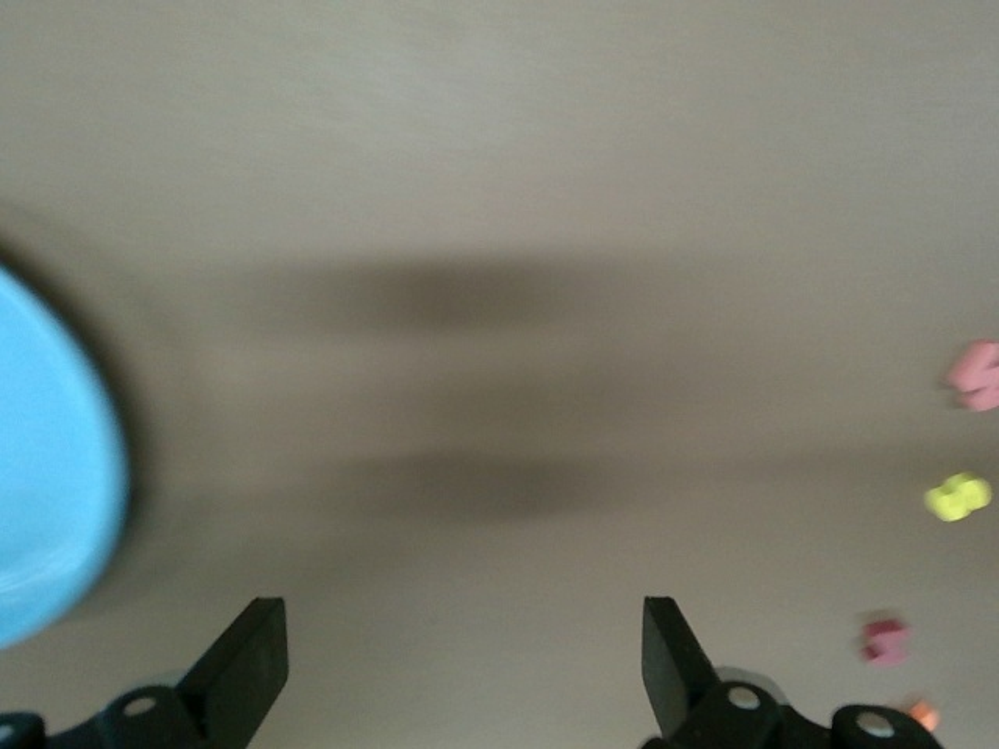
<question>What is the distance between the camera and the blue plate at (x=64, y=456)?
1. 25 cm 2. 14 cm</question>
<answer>1</answer>
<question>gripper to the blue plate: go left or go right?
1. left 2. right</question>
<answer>1</answer>
